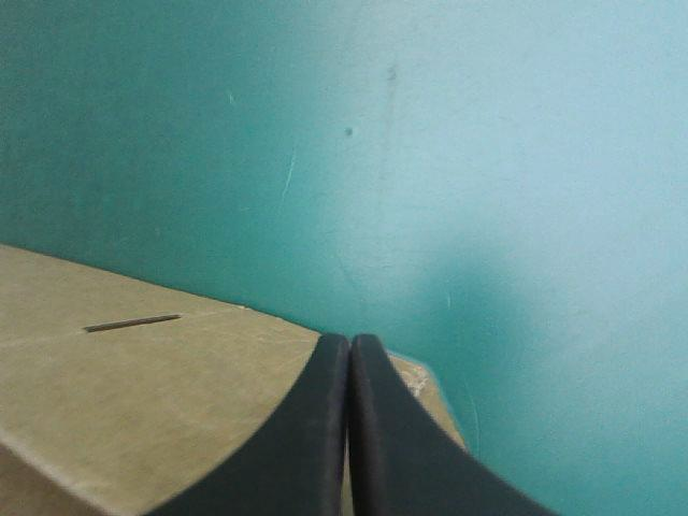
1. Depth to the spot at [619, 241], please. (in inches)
~10.2 in
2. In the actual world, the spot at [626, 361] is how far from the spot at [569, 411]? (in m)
~0.036 m
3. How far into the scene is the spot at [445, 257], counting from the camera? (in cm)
~27.8 cm
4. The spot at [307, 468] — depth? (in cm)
~6.9 cm
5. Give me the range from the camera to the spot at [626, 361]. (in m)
~0.254 m
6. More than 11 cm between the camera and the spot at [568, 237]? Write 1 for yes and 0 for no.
1
